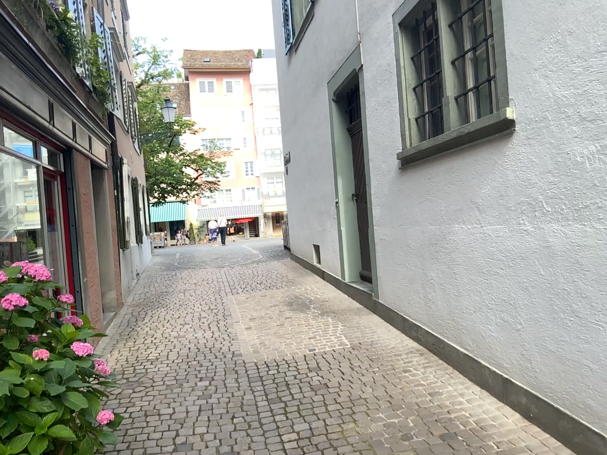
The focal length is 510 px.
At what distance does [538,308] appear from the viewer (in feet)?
9.76

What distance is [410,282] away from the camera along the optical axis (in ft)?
16.4

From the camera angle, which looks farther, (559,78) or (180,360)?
(180,360)

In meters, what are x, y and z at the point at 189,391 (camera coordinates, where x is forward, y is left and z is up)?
(4.10, 0.88, -1.32)

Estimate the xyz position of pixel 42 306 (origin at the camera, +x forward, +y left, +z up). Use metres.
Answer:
(2.43, 1.23, -0.37)

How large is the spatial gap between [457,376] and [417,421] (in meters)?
0.86

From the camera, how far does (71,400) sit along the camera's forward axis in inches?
86.2

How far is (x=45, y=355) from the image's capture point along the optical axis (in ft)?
7.17

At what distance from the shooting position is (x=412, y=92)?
477 centimetres

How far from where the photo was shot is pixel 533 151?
292cm

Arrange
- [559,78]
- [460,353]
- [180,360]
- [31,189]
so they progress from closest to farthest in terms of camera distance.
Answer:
[559,78]
[460,353]
[31,189]
[180,360]

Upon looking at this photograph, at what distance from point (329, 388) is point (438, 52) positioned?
115 inches

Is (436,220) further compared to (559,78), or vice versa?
(436,220)

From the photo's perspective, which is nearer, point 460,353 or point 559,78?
point 559,78

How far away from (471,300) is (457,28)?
216 cm

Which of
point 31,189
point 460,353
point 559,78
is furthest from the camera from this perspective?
point 31,189

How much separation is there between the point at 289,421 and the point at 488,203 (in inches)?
78.8

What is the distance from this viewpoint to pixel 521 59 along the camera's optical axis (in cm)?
296

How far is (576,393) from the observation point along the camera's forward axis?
8.88ft

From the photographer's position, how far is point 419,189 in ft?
15.0

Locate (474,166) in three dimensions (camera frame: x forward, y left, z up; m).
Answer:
(3.60, -1.25, 0.44)

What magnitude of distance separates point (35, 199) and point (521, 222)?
12.6 feet

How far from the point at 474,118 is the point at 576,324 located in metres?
1.66
